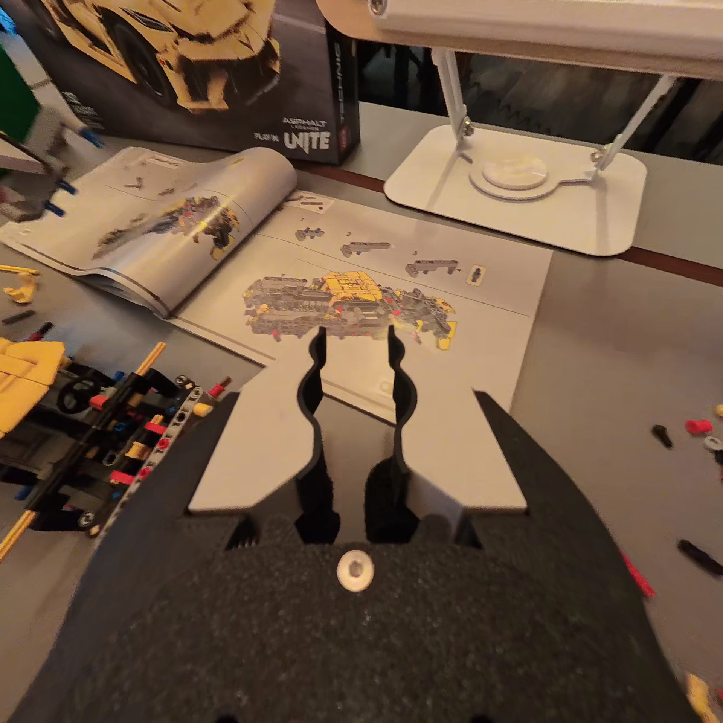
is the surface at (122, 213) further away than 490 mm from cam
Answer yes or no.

no

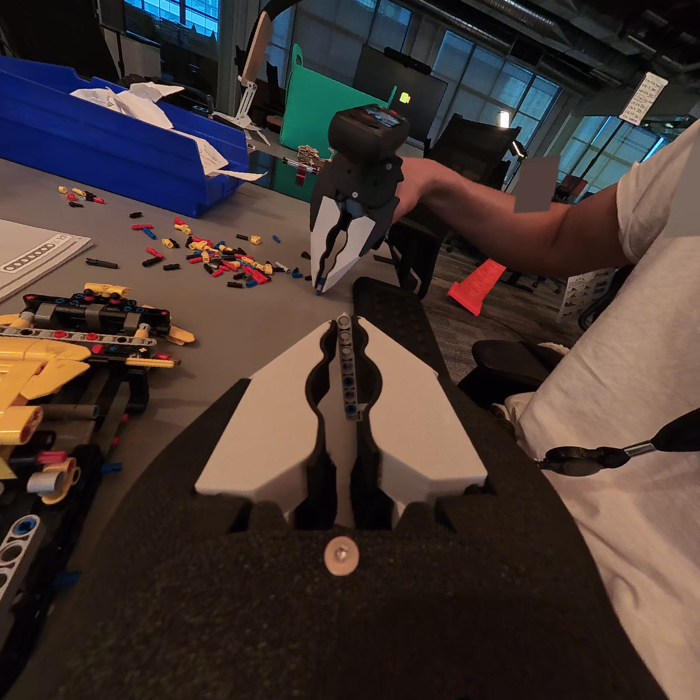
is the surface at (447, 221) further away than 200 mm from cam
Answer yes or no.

yes

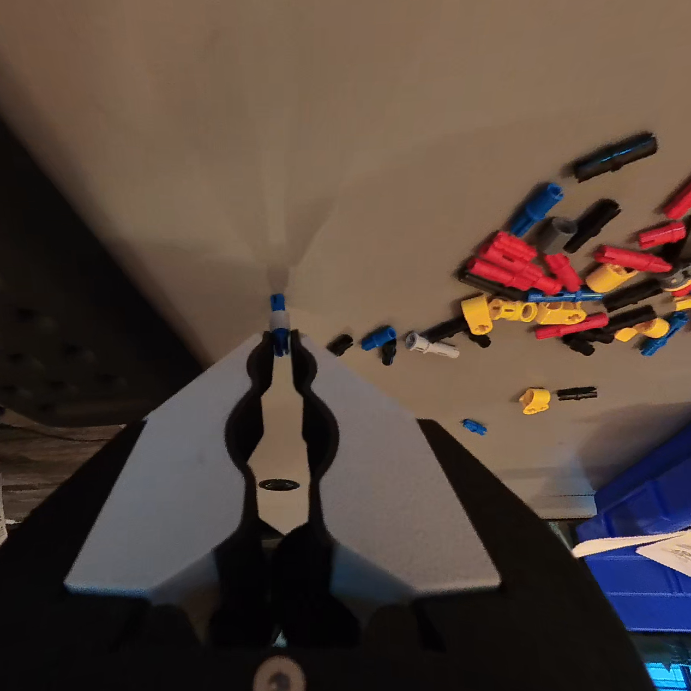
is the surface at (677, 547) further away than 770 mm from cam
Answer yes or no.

no

